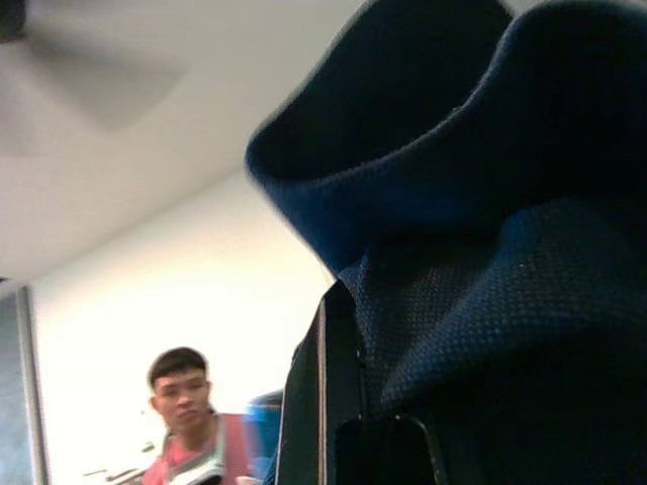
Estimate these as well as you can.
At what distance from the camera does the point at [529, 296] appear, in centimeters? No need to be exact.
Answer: The point at [529, 296] has a depth from the camera of 6 cm.
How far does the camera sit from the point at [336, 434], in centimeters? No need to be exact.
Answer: The distance between the lens and the point at [336, 434] is 6 cm.
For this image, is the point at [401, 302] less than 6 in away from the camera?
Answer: Yes.
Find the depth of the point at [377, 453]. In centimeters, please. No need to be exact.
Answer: The z-distance from the camera to the point at [377, 453] is 6 cm.
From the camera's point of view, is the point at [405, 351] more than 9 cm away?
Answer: No.
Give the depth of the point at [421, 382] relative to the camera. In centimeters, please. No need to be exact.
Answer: The distance from the camera to the point at [421, 382] is 6 cm.
